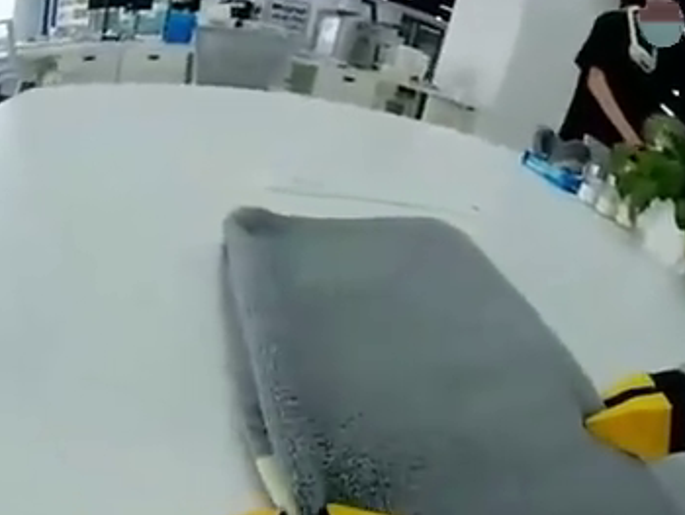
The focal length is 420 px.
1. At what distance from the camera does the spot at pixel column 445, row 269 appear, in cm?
Roughly 25.2 cm.
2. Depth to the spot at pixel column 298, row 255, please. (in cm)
Roughly 22.7 cm from the viewpoint.
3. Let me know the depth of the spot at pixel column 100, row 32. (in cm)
413.1 cm, roughly.
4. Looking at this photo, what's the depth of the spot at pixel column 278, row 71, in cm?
The camera is 223.8 cm from the spot at pixel column 278, row 71.
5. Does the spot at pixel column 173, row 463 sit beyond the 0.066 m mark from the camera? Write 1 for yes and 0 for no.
1
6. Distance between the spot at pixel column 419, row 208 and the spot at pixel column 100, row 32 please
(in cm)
About 569.9 cm, straight-line.
